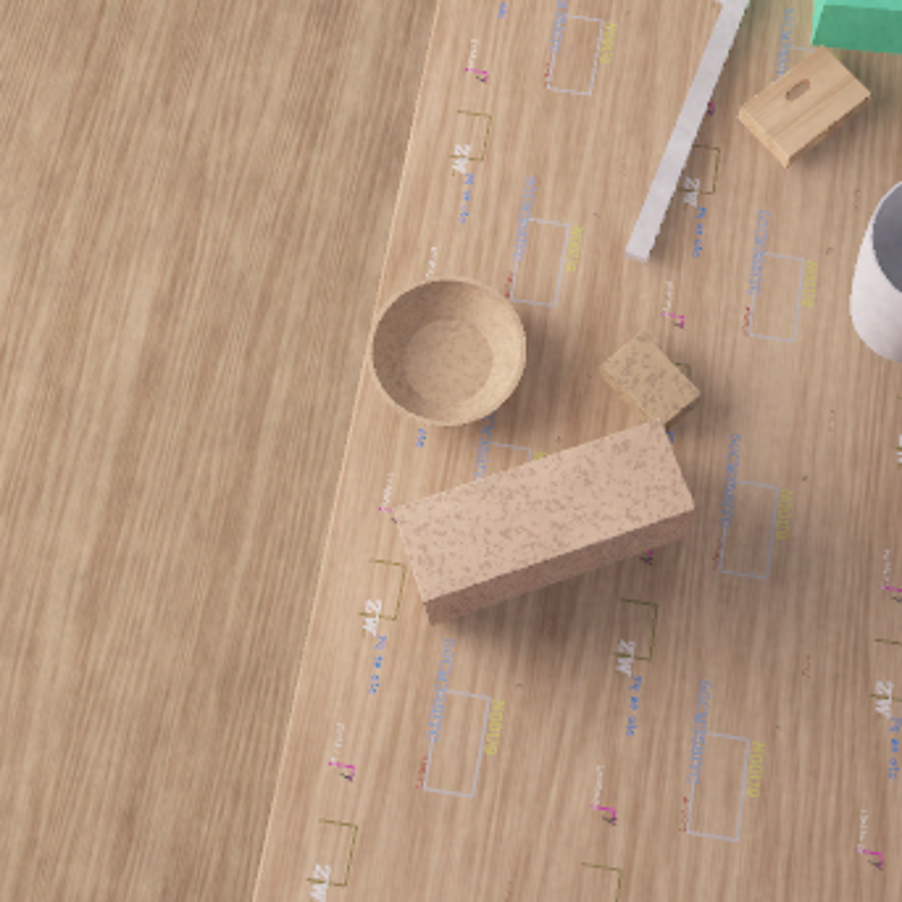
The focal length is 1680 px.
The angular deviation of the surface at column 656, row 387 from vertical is 90°.
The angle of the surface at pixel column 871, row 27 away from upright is 0°.
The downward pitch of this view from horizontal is 74°.
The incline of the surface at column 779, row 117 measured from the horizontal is 0°.
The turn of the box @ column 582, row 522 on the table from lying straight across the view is 18°.
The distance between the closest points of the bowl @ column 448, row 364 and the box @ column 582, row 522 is 4.8 cm.
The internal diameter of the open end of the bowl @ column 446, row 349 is 9.3 cm.
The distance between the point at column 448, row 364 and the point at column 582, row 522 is 16.0 cm.
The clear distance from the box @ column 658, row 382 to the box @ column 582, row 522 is 1.0 cm.
